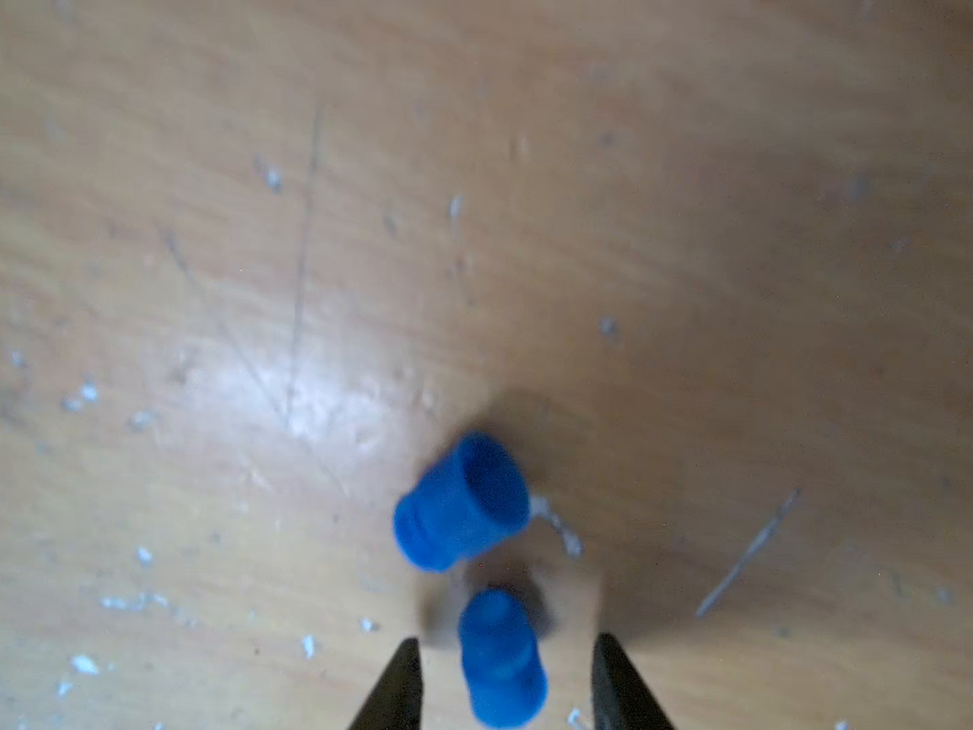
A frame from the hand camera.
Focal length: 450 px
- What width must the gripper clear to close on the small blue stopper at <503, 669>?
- About 14 mm.
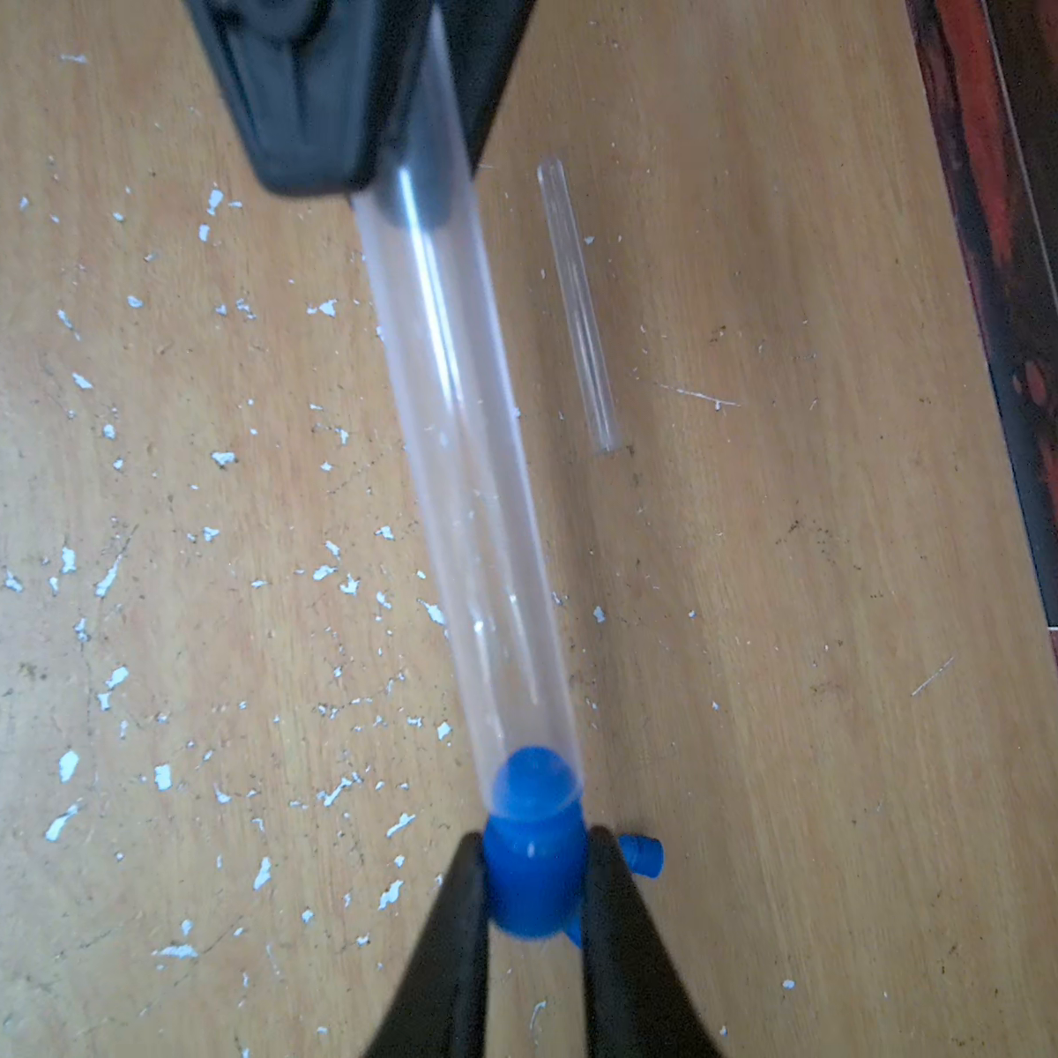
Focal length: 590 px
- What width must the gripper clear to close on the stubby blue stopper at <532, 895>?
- About 15 mm.
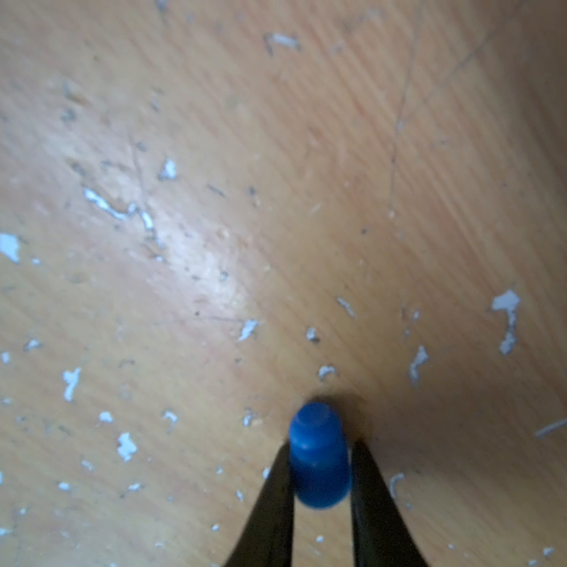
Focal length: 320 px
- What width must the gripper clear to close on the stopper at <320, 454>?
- About 15 mm.
